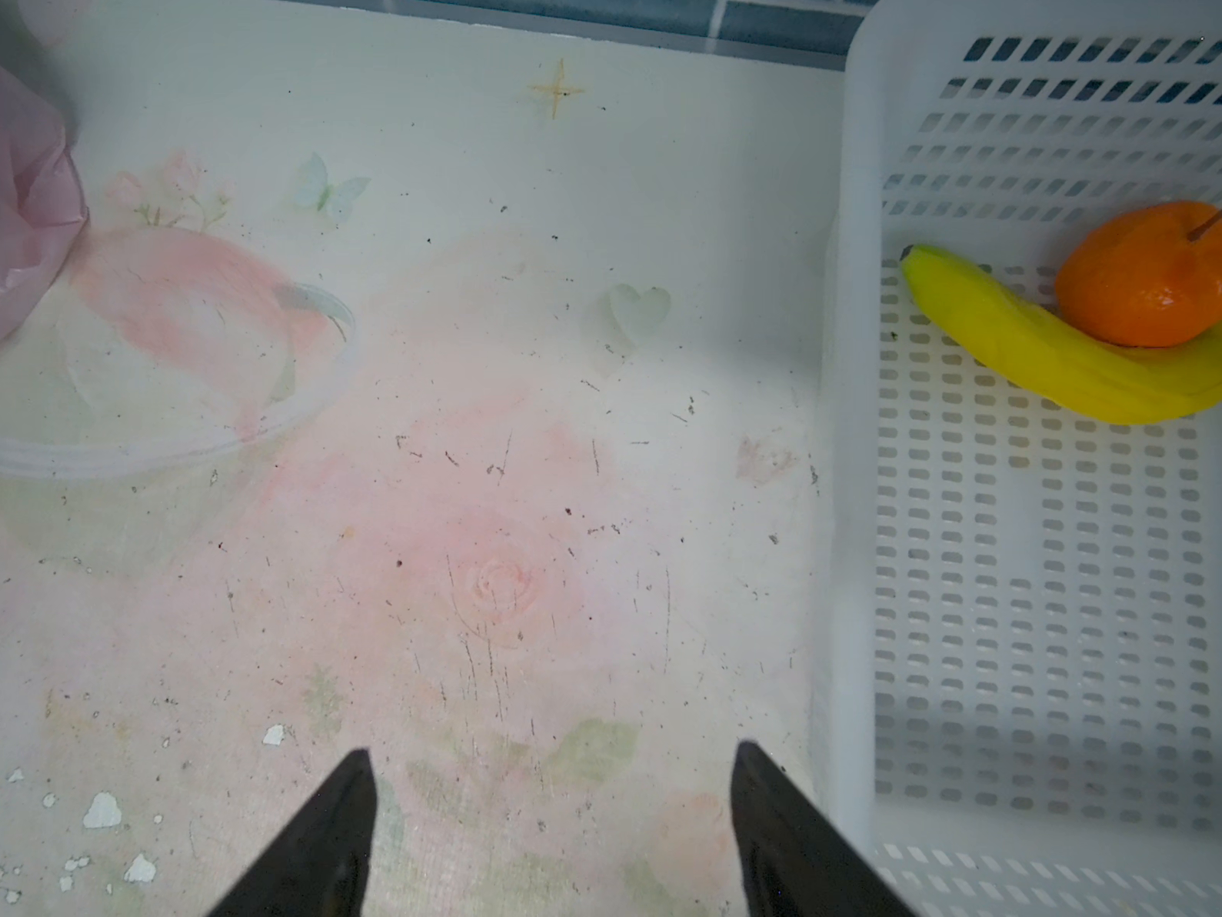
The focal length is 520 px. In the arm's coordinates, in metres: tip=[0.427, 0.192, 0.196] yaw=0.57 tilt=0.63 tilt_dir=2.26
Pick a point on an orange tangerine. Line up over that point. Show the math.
Orange tangerine: at (1153, 273)
Spot straight below the gripper: (568, 634)
Offset right in the picture: about 0.259 m
Offset up in the picture: about 0.151 m
Picture right, in the arm's axes = (cos(yaw), sin(yaw)) = (cos(0.57), sin(0.57)) = (0.842, 0.540)
Picture up, in the arm's axes = (-sin(yaw), cos(yaw)) = (-0.540, 0.842)
Move = offset right * picture right + offset up * picture up = 0.259 * (0.842, 0.540) + 0.151 * (-0.540, 0.842) = (0.137, 0.267) m
Target = tip + move = (0.427, 0.192) + (0.137, 0.267) = (0.564, 0.459) m
Length of the move = sqrt(0.137^2 + 0.267^2) = 0.300 m
Lined up before the move (within 0.02 m)? 0.300 >= 0.02, so no
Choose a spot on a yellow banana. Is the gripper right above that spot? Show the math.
Yellow banana: at (1073, 361)
Spot straight below the gripper: (568, 634)
Offset right in the picture: about 0.229 m
Offset up in the picture: about 0.118 m
Picture right, in the arm's axes = (cos(yaw), sin(yaw)) = (cos(0.57), sin(0.57)) = (0.842, 0.540)
Picture up, in the arm's axes = (-sin(yaw), cos(yaw)) = (-0.540, 0.842)
Move = offset right * picture right + offset up * picture up = 0.229 * (0.842, 0.540) + 0.118 * (-0.540, 0.842) = (0.129, 0.223) m
Target = tip + move = (0.427, 0.192) + (0.129, 0.223) = (0.556, 0.415) m
Length of the move = sqrt(0.129^2 + 0.223^2) = 0.258 m
Lined up (within 0.02 m)? 0.258 >= 0.02, so no
